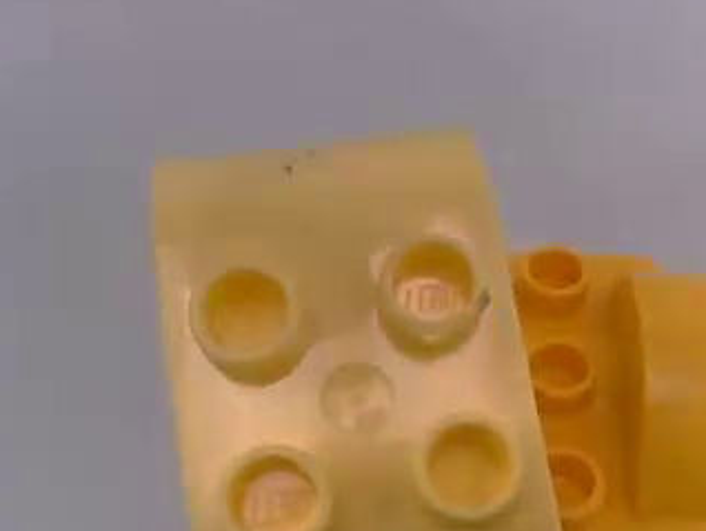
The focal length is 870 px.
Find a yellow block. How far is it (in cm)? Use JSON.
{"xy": [354, 407], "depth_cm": 8.0}
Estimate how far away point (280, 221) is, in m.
0.084
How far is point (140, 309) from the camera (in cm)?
13.8
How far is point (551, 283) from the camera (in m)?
0.115
